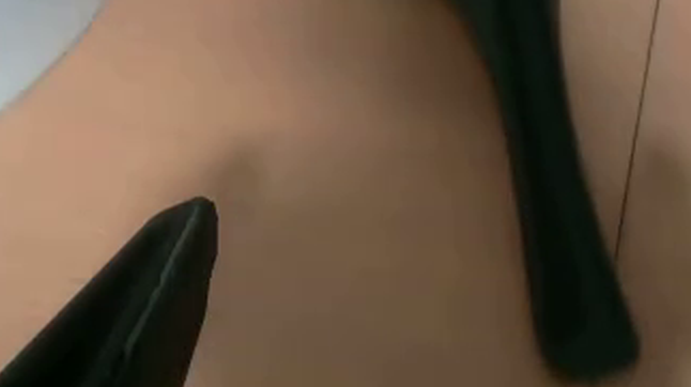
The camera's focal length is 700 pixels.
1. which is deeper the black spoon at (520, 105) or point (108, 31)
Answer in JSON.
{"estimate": "point (108, 31)"}
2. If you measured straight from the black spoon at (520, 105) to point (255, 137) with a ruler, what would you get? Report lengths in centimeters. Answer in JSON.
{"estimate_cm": 6.8}
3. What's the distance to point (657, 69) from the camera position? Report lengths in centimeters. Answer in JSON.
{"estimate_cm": 19.1}
